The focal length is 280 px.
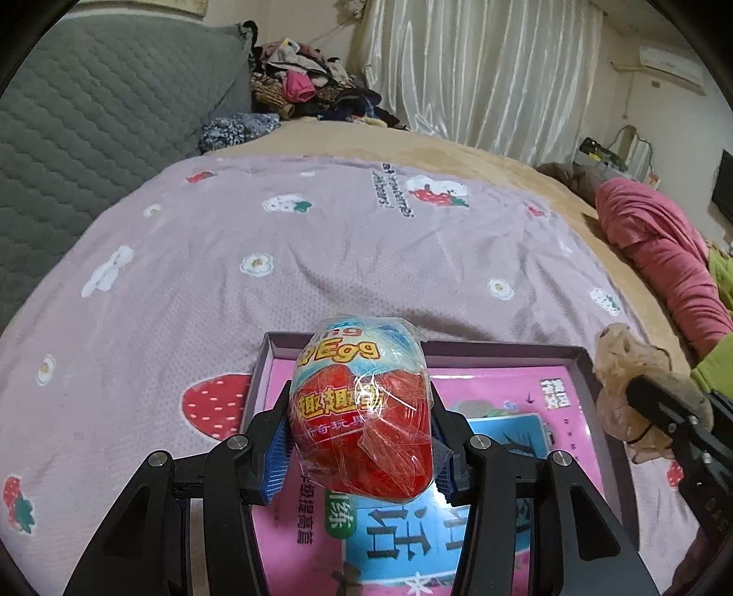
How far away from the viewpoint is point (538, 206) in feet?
1.93

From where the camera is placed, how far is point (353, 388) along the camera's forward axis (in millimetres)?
80

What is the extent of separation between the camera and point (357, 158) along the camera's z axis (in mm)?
586

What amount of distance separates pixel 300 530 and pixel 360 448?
0.12 meters

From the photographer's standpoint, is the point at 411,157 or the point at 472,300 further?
the point at 411,157

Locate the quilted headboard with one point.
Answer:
[92, 119]

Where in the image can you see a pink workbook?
[499, 385]

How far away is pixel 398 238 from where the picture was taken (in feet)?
1.14

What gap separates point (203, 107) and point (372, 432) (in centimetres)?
110.6

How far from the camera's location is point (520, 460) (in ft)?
0.21

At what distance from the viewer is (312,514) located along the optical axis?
0.14m

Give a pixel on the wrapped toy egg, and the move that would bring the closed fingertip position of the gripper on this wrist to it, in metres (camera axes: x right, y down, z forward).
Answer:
(361, 407), offset (0.000, -0.008, -0.054)

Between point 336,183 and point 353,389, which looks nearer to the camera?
point 353,389

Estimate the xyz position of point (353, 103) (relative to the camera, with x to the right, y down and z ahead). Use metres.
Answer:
(-0.050, -1.193, 1.280)

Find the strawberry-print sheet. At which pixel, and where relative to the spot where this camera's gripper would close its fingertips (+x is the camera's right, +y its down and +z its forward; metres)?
(320,239), offset (-0.049, -0.124, 0.195)

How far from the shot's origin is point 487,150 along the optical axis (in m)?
2.00

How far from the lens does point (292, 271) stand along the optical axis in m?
0.28

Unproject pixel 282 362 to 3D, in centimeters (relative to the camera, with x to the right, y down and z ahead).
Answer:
(-6.2, 3.8, 21.2)

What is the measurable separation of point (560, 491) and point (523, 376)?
0.21 m

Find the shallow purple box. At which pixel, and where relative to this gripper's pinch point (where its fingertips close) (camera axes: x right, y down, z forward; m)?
[586, 366], offset (0.229, 0.019, 0.088)

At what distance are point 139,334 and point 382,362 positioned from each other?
0.794 ft

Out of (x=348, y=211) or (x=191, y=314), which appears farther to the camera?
(x=348, y=211)
